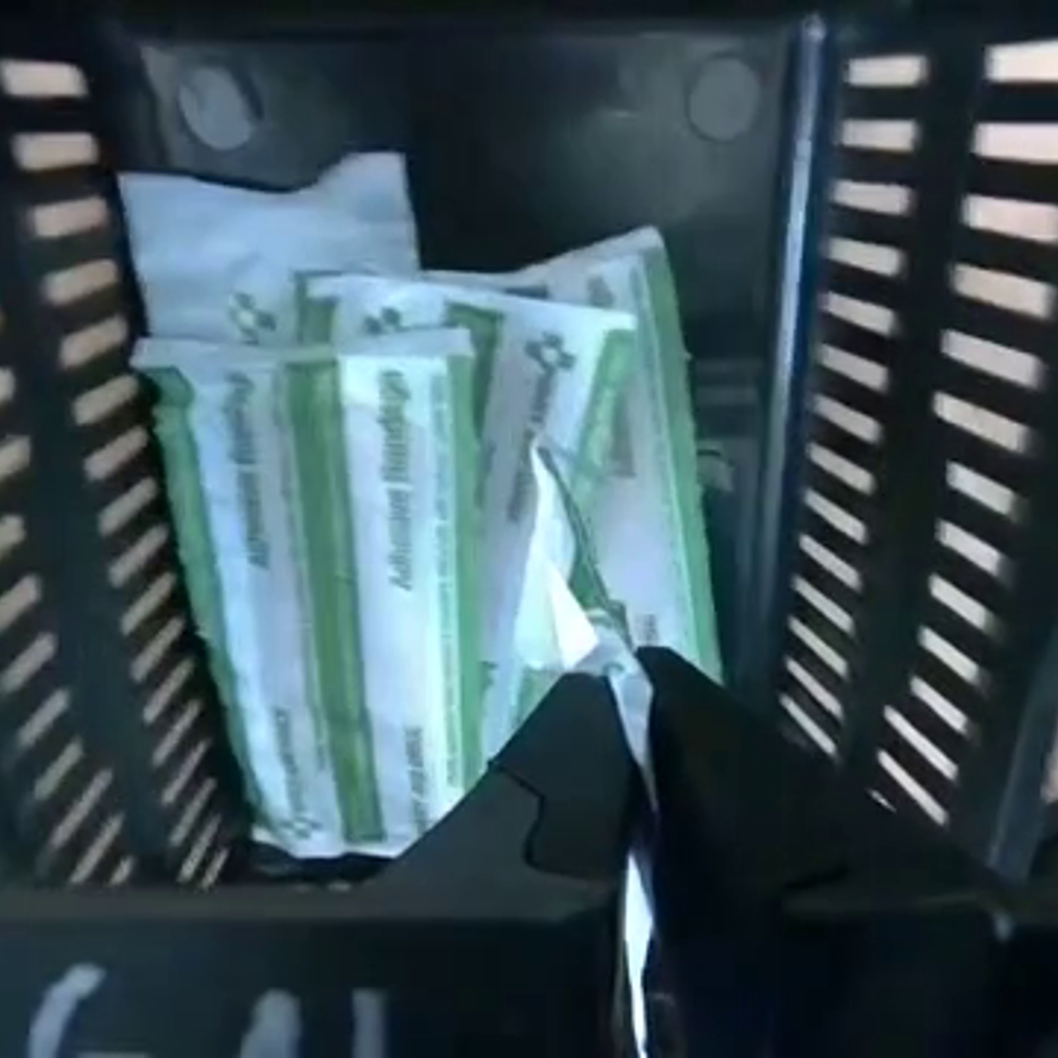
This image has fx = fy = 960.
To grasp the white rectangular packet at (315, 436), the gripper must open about 40 mm.
